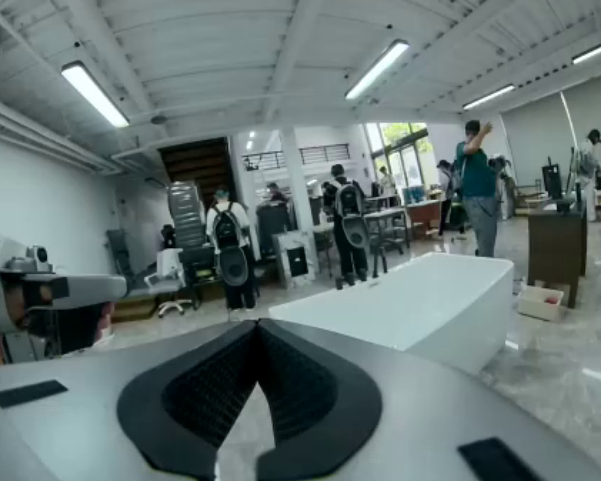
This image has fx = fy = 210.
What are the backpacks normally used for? Carrying things on the back
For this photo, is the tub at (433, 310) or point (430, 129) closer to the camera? tub at (433, 310)
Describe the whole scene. A wide-angle view shows a bright indoor workspace with a white ceiling and a shiny floor, with dark gripper jaws in the foreground. Several people are standing around the room among desks, chairs and other equipment. A large, smooth white object sits just beyond the gripper.
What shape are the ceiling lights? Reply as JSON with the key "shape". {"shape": "long rectangle"}
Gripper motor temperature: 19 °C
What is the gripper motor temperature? 19 °C
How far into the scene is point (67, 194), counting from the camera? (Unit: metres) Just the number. 2.11
